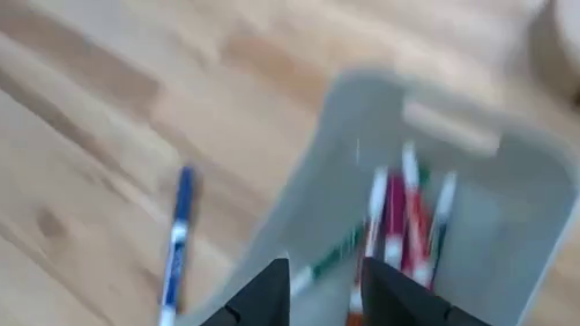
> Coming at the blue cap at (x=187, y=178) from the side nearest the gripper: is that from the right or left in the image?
right
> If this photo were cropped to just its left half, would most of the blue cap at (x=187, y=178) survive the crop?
yes
